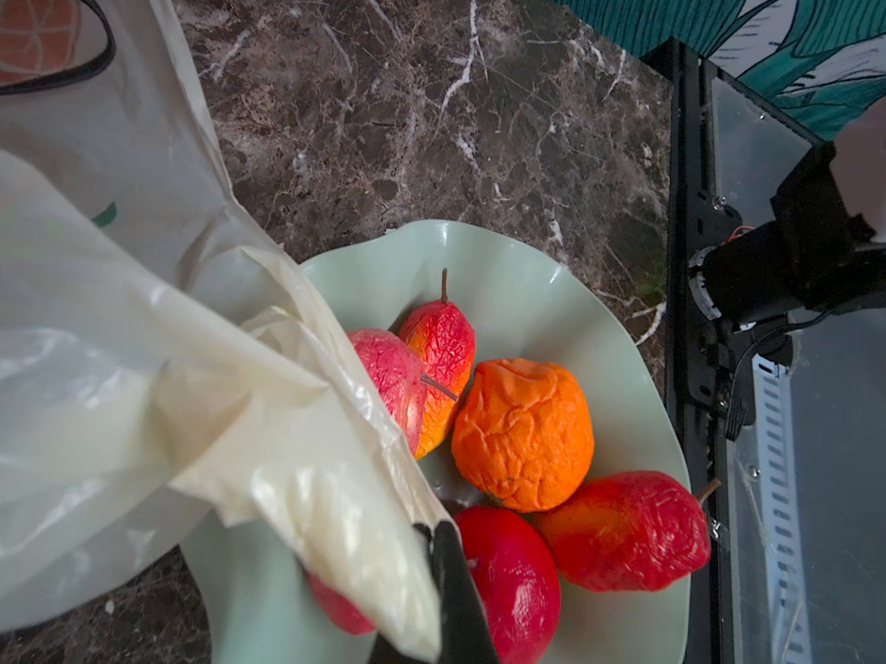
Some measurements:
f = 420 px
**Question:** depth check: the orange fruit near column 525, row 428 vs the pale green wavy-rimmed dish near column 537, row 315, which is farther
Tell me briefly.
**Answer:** The pale green wavy-rimmed dish, by depth.

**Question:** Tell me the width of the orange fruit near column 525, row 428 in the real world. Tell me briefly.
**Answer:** Approximately 6.3 centimeters.

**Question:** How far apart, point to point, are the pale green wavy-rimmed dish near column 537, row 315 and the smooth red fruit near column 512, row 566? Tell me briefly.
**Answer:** ~11.7 centimeters

